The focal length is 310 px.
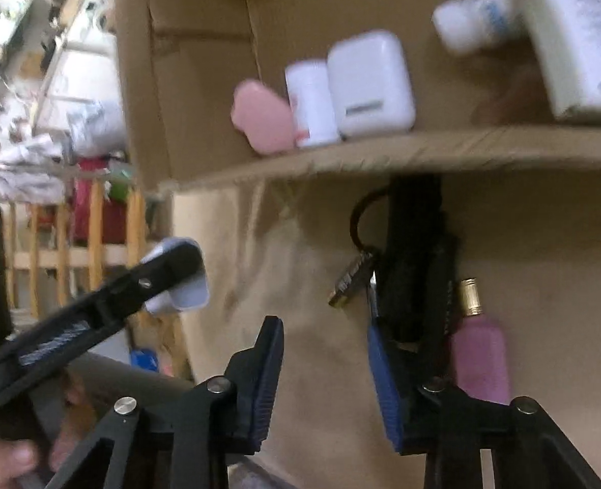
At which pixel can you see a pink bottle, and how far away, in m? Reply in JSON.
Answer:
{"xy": [481, 358], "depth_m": 0.101}

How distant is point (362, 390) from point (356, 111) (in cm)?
14.3

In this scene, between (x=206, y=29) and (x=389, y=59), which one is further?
(x=206, y=29)

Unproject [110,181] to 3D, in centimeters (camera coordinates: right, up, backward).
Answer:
(-100.6, 33.1, -140.8)

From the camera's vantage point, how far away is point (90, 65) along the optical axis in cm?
185.3

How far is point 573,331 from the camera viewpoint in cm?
8.4

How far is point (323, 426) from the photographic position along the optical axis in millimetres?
167

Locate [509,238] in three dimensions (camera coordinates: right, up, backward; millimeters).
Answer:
(84, 3, -105)

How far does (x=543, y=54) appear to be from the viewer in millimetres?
64

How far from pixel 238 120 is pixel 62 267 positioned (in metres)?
1.79

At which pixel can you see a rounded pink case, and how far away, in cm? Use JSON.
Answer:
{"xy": [264, 118], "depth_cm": 17.6}

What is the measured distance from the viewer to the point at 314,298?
175mm

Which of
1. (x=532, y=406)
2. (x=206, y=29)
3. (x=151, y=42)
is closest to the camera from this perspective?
(x=532, y=406)

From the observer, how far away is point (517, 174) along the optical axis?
102mm

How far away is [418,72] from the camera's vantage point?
5.00 inches

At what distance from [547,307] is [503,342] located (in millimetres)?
23

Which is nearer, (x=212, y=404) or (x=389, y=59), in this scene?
(x=212, y=404)

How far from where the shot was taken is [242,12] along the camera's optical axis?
0.18 meters

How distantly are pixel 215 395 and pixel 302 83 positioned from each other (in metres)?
0.15
